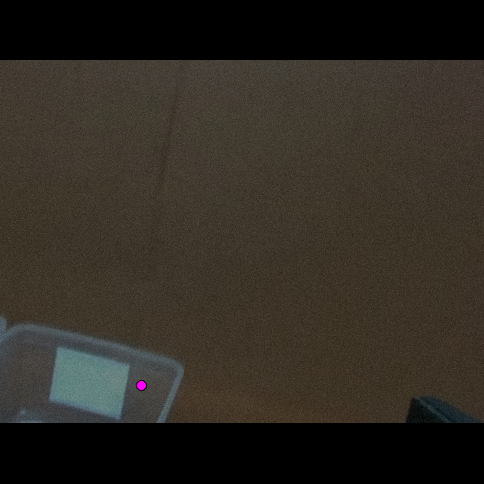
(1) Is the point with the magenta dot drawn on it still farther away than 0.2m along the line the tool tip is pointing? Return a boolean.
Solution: true
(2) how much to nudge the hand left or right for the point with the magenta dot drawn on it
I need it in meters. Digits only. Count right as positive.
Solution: -0.041
